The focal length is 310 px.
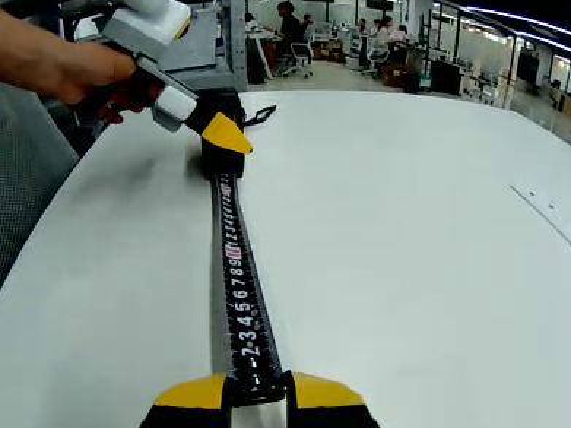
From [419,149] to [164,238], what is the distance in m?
0.36

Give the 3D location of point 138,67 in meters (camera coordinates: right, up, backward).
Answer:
(-0.135, 0.139, -0.242)

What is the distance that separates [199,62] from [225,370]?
125.5cm

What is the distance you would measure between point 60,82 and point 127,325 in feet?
0.75

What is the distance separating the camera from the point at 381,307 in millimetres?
188

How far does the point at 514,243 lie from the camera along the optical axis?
24.5cm

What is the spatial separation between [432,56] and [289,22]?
2504 millimetres

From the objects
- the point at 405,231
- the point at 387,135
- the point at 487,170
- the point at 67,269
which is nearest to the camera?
the point at 67,269

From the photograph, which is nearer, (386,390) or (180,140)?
(386,390)

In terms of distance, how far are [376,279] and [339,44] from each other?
20.619ft

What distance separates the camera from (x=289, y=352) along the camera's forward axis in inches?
6.33

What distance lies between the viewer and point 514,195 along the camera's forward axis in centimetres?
32.5

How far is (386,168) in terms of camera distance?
350 millimetres

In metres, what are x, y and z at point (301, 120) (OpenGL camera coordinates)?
(0.027, 0.150, -0.480)

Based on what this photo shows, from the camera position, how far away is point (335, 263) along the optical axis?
0.22m

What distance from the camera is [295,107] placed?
1.771ft

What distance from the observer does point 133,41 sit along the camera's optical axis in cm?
22.9

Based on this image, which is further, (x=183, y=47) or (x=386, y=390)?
(x=183, y=47)

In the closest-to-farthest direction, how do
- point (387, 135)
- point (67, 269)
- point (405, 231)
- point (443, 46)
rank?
point (67, 269) → point (405, 231) → point (387, 135) → point (443, 46)

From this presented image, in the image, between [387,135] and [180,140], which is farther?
[387,135]

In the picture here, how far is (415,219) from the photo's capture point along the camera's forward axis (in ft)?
0.88

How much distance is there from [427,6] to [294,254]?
691.9 cm

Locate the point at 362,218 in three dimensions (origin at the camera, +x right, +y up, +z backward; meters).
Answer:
(0.069, -0.003, -0.267)
